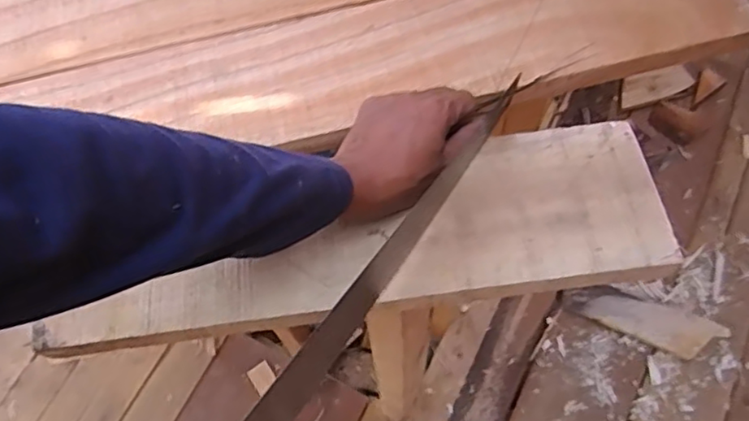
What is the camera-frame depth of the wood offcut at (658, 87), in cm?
136.9
